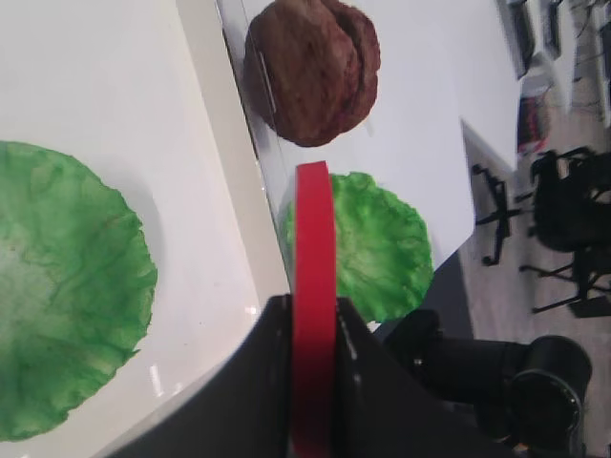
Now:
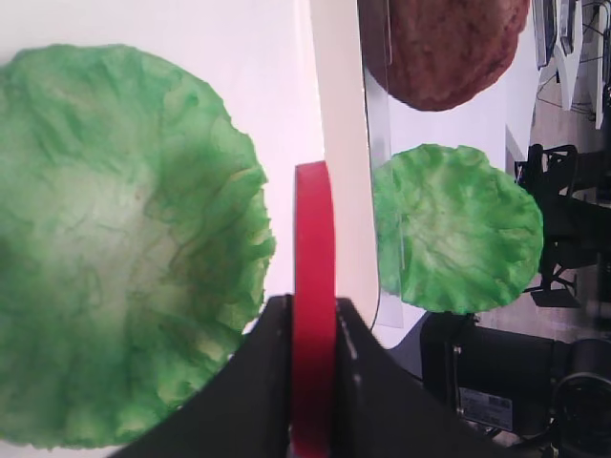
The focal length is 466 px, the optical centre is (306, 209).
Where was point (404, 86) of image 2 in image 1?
[288, 129]
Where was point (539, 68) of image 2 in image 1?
[520, 77]
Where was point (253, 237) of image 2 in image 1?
[137, 270]
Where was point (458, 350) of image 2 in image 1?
[419, 362]
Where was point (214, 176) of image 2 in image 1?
[89, 225]
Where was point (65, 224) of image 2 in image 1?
out of view
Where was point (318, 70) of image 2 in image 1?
[211, 124]
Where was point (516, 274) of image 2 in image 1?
[417, 279]
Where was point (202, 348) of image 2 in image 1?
[90, 364]
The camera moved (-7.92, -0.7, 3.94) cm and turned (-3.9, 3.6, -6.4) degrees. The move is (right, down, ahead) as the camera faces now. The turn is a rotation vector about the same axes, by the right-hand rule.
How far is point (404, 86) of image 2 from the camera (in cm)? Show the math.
Same point in image 1: (288, 129)
Lens distortion: small
With the camera's turn undone = (288, 129) rotated by (3.9, -3.6, 6.4) degrees = (269, 92)
Shift in x = 269 - 404 = -135 px
Pixels from centre = 269 - 306 = -37 px
Depth = (focal length × move right - pixels from centre × move ahead) / shift = (466 × (-7.92) - (-37) × 3.94) / (-135) = (-3690.72 - (-145.78)) / (-135) = -3544.94 / (-135) = 26.3 cm
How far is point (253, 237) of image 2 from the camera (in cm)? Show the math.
Same point in image 1: (137, 270)
Lens distortion: small
With the camera's turn undone = (137, 270) rotated by (3.9, -3.6, 6.4) degrees = (100, 218)
Shift in x = 100 - 253 = -153 px
Pixels from centre = 100 - 306 = -206 px
Depth = (focal length × move right - pixels from centre × move ahead) / shift = (466 × (-7.92) - (-206) × 3.94) / (-153) = (-3690.72 - (-811.64)) / (-153) = -2879.08 / (-153) = 18.8 cm
